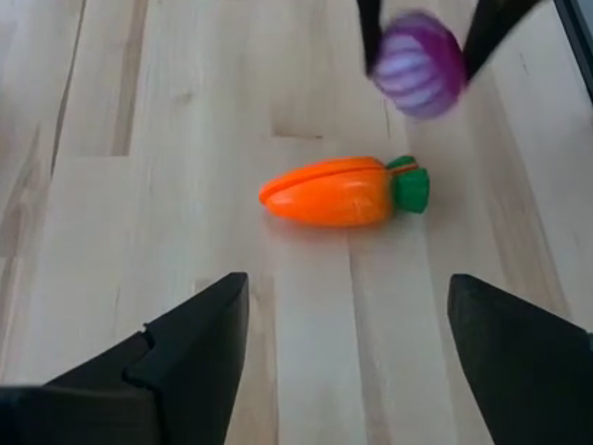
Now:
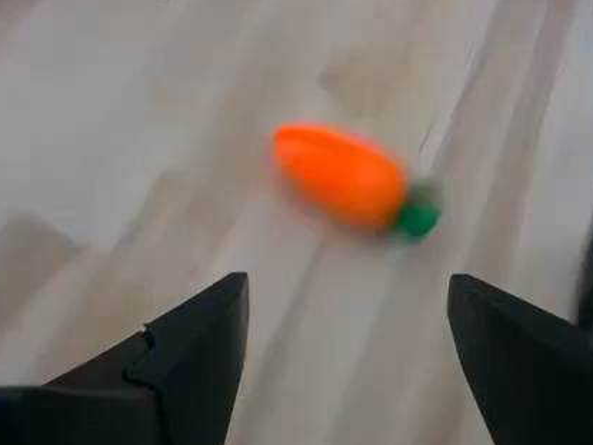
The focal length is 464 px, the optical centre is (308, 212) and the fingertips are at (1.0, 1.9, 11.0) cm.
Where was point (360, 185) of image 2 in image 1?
[351, 195]
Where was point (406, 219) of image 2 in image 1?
[403, 202]
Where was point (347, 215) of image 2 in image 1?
[355, 224]
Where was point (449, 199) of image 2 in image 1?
[438, 158]
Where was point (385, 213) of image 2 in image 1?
[383, 206]
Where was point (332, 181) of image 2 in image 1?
[323, 205]
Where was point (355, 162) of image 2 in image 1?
[336, 180]
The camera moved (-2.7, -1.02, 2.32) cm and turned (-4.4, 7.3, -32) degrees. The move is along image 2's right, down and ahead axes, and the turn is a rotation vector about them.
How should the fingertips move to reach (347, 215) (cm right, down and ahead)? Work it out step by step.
Match in image 1: (355, 224)
Lens distortion: small
With the camera's turn undone = (355, 224) rotated by (4.4, -7.3, 32) degrees = (295, 197)
Parallax in x = 295 − 347 = -52 px
Pixels from centre = 295 − 308 = -13 px
Depth = (focal length × move right − pixels from centre × move ahead) / parallax = (464 × (-2.7) − (-13) × 2.32) / (-52) = (-1252.8 − (-30.16)) / (-52) = -1222.64 / (-52) = 23.5 cm
Right of the camera = (x − centre x) × depth / focal length = (347 − 308) × 23.5 / 464 = 2.0 cm
Down from the camera = (y − centre y) × depth / focal length = (215 − 212) × 23.5 / 464 = 0.2 cm
Offset = (right, down, depth) − fingertips = (2.0, 0.2, 23.5) − (1.0, 1.9, 11.0) = (1.0, -1.7, 12.5) cm
Between the fingers? no
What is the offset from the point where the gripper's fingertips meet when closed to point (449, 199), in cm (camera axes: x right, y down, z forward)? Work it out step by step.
Match in image 1: (438, 158)
Lens distortion: small
With the camera's turn undone = (438, 158) rotated by (4.4, -7.3, 32) degrees = (398, 185)
Parallax in x = 398 − 449 = -51 px
Pixels from centre = 398 − 308 = 90 px
Depth = (focal length × move right − pixels from centre × move ahead) / parallax = (464 × (-2.7) − 90 × 2.32) / (-51) = (-1252.8 − 208.8) / (-51) = -1461.6 / (-51) = 28.7 cm
Right of the camera = (x − centre x) × depth / focal length = (449 − 308) × 28.7 / 464 = 8.7 cm
Down from the camera = (y − centre y) × depth / focal length = (199 − 212) × 28.7 / 464 = -0.8 cm
Offset = (right, down, depth) − fingertips = (8.7, -0.8, 28.7) − (1.0, 1.9, 11.0) = (7.7, -2.7, 17.7) cm
Between the fingers? no
